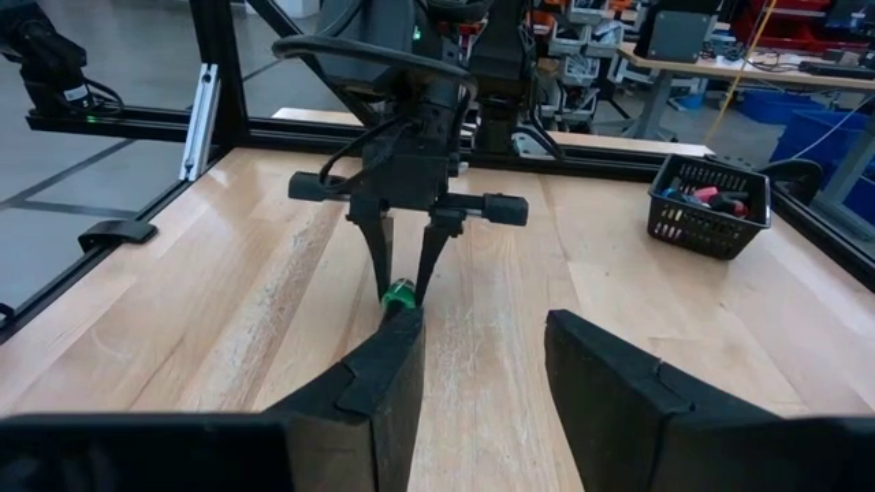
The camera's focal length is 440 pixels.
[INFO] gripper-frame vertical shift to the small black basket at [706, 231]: 8.4 cm down.
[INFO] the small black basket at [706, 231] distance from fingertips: 42.3 cm.
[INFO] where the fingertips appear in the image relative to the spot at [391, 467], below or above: Above.
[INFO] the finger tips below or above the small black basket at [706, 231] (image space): Below.
